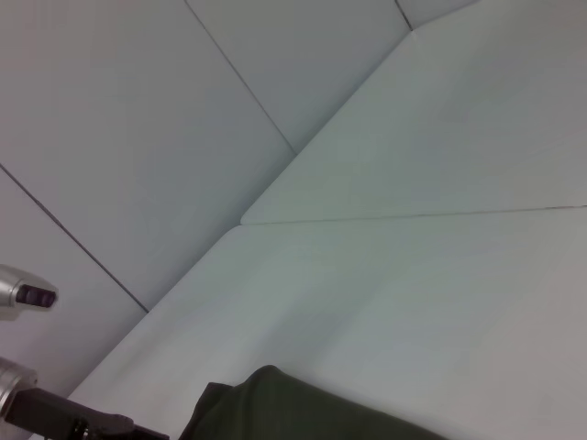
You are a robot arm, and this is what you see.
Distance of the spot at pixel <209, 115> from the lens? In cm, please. 93.7 centimeters.
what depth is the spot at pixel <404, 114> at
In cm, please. 85.6 centimeters.
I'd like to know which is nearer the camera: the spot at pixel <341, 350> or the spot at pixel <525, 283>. The spot at pixel <525, 283>.
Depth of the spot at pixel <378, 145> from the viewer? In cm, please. 82.3 centimeters.
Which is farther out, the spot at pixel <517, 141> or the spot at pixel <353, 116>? The spot at pixel <353, 116>.
